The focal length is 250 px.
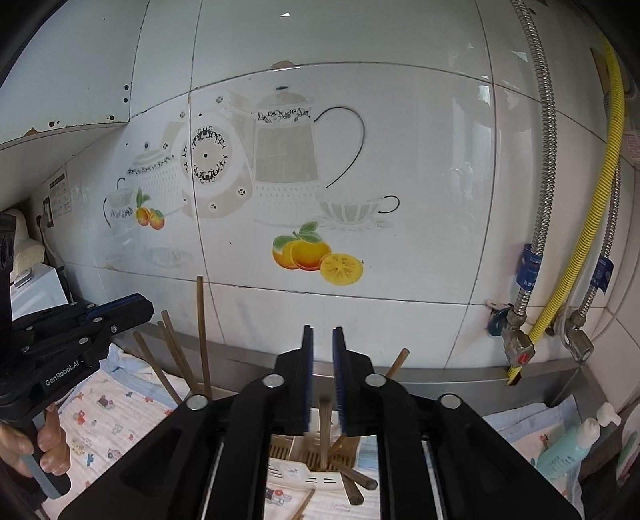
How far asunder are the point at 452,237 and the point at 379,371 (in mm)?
198

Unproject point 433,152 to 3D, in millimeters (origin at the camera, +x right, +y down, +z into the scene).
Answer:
(107, -113, 194)

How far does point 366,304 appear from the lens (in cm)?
27.8

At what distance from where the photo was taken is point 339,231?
247mm

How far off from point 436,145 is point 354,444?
30.3 cm

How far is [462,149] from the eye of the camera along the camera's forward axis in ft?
0.607

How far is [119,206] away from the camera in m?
0.287

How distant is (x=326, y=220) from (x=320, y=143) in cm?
7.8

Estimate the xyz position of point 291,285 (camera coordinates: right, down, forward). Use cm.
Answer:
(-3.2, 1.5, 28.5)

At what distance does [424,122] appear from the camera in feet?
0.600

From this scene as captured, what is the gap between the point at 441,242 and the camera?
0.753 feet

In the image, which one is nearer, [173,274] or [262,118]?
[262,118]

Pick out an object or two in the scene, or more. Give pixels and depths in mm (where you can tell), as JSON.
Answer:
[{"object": "blurred chopstick", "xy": [325, 433]}, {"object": "holder", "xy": [296, 476], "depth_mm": 199}]

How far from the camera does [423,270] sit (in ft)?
0.807

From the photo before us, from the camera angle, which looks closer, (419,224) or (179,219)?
(419,224)

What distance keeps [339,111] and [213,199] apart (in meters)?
0.167

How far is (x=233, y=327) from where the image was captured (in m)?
0.336

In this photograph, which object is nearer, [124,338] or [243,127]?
[243,127]
